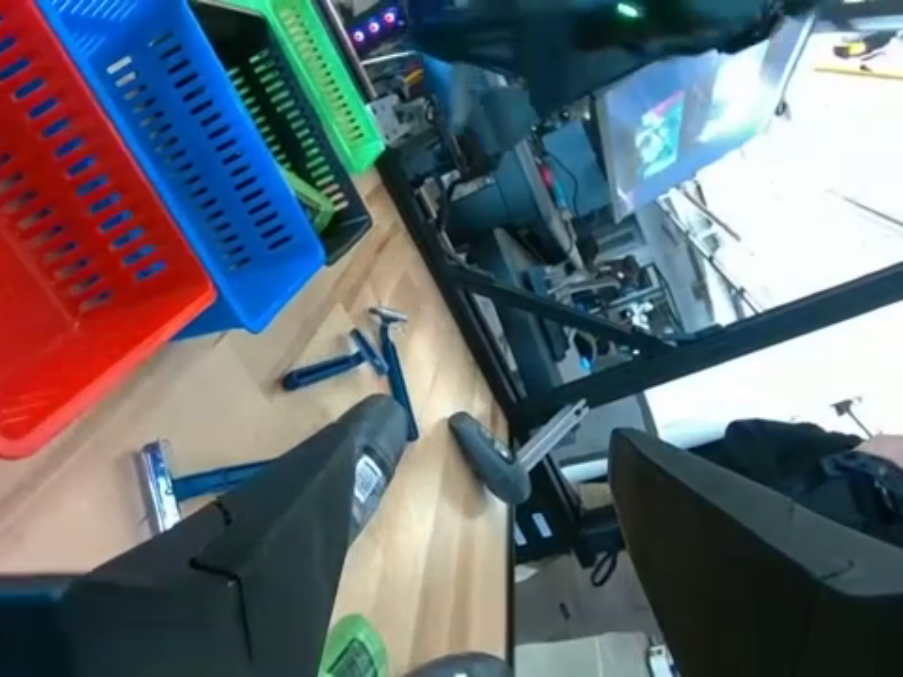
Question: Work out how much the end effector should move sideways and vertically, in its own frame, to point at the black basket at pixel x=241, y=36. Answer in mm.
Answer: 143 millimeters left; 114 millimeters up.

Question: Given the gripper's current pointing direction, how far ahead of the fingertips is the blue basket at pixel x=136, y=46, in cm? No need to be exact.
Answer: Roughly 26 centimeters.

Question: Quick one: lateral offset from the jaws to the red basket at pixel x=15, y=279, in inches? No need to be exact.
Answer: 7 inches left.

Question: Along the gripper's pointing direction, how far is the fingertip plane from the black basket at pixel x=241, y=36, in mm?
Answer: Roughly 376 millimeters.

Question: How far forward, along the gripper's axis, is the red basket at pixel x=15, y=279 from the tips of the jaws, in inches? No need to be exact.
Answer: Roughly 5 inches.

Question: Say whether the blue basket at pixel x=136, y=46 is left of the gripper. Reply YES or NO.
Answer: YES.

